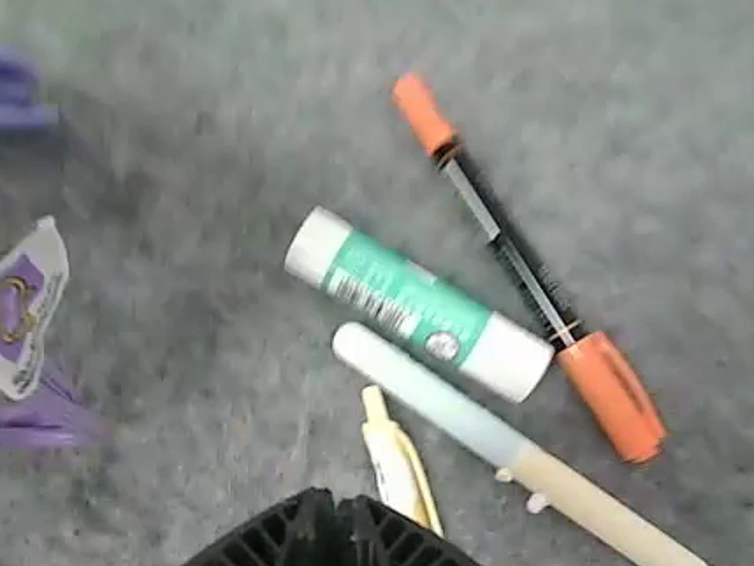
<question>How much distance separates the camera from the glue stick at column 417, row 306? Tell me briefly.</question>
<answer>The glue stick at column 417, row 306 is at a depth of 22.6 cm.</answer>
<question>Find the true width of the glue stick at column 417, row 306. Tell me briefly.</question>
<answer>The glue stick at column 417, row 306 is approximately 2.1 cm in width.</answer>
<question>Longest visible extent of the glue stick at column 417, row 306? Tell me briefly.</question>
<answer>At its longest, the glue stick at column 417, row 306 measures roughly 8.2 cm.</answer>
